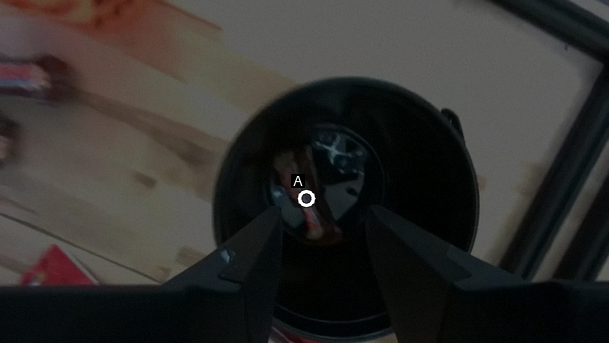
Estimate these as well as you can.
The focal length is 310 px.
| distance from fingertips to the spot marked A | 149 mm. |
